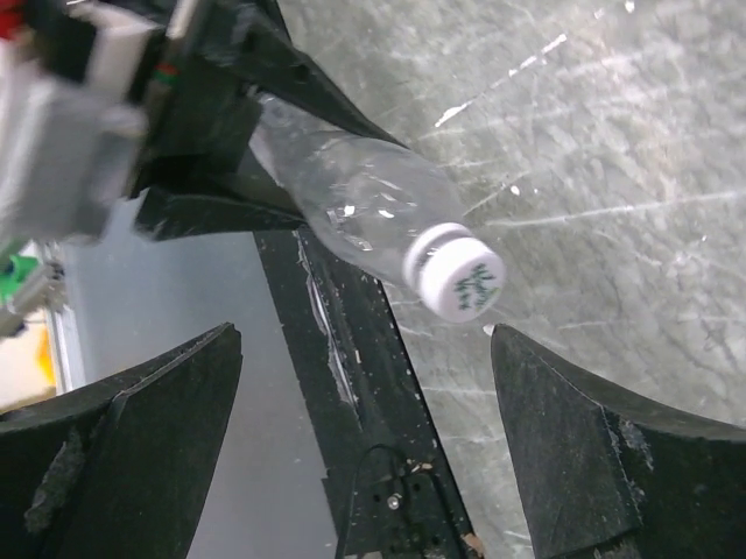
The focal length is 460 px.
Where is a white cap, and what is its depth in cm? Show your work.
Pixel: (462, 278)
Endpoints: (432, 310), (491, 251)
Span in pixels = √((491 − 432)² + (310 − 251)²) = 83 px
True span ≈ 2.8 cm
Distance from the camera = focal length × true span ÷ span in pixels = 460 × 2.8 ÷ 83 = 15.5 cm
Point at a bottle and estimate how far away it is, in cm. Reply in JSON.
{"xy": [377, 203], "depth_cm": 17.9}
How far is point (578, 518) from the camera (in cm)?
8.3
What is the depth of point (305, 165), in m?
0.206
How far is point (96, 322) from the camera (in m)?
0.636
